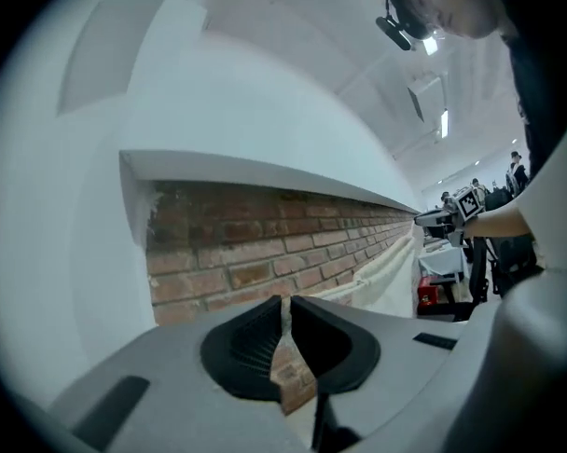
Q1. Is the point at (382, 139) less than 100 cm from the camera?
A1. No

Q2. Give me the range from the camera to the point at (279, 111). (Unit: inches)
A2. Roughly 16.6 in from the viewpoint.

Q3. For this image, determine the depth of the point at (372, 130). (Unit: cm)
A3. 214.5 cm or so.

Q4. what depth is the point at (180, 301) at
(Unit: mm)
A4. I'd estimate 247 mm.

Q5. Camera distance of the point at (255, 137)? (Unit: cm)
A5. I'd estimate 30.9 cm.

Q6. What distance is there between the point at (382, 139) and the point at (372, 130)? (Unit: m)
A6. approx 0.507 m

